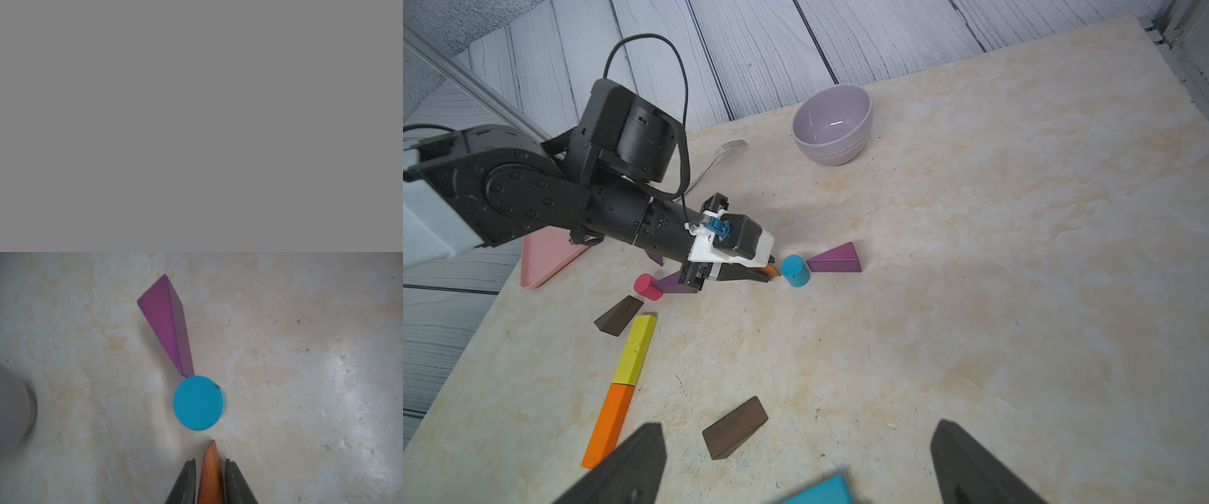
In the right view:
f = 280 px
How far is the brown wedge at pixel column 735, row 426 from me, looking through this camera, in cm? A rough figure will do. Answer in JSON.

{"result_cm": 29}

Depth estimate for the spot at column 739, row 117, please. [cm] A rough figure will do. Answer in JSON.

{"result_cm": 62}

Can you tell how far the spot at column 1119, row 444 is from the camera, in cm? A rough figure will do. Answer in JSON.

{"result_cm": 21}

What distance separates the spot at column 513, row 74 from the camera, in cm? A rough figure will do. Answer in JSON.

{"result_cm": 58}

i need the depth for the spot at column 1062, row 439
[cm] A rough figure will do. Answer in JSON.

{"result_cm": 22}

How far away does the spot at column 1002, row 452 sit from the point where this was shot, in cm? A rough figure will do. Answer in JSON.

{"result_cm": 23}

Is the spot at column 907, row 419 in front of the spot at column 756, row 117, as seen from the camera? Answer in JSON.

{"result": true}

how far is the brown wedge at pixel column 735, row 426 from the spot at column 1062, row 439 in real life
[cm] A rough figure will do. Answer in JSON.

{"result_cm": 28}

